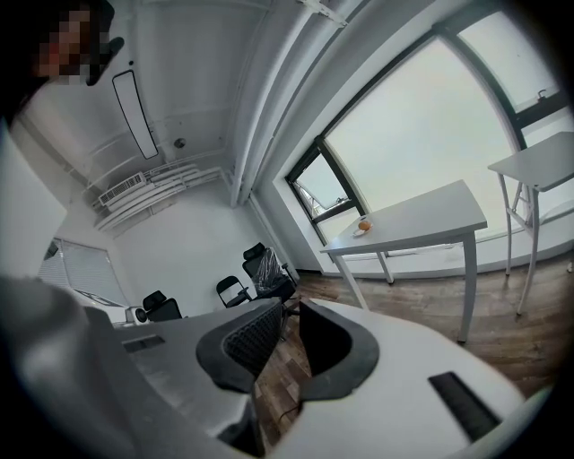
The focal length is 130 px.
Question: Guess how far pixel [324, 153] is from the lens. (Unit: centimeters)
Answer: 146.9

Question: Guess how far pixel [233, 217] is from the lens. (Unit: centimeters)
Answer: 277.9

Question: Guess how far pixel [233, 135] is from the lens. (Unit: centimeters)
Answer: 211.8

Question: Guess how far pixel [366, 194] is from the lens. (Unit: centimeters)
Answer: 140.3

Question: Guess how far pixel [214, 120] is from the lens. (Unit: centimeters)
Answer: 180.7

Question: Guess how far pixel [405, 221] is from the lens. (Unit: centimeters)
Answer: 55.0

